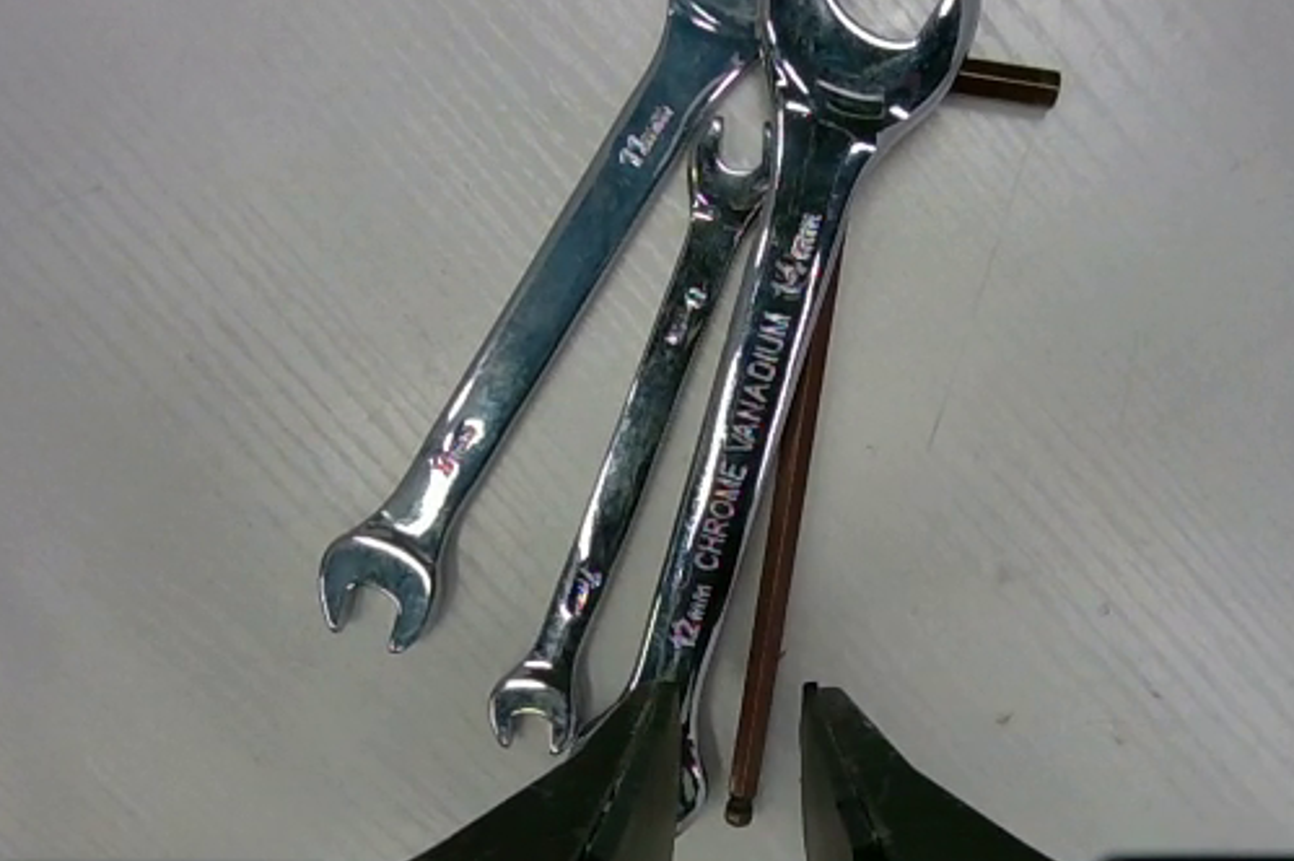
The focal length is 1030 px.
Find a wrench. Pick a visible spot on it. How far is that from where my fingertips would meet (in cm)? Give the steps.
Where the fingertips would meet: pixel (735, 707), depth ≈ 14.9 cm
Wrench: pixel (724, 193), depth ≈ 15.1 cm
Forward = object depth - fingertip depth = 15.1 - 14.9 = 0.2 cm
Right of the fingertips ≈ -0.2 cm
Down from the fingertips ≈ -7.6 cm
Distance = sqrt(forward^2 + right^2 + down^2) = sqrt(0.2^2 + (-0.2)^2 + (-7.6)^2) = 7.6 cm
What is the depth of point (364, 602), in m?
0.174
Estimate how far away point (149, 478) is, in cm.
17.0
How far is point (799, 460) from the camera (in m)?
0.161
